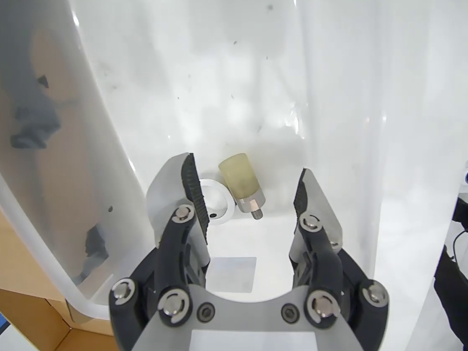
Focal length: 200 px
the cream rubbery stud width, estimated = 2.5 centimetres.
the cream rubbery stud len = 6.3 centimetres.
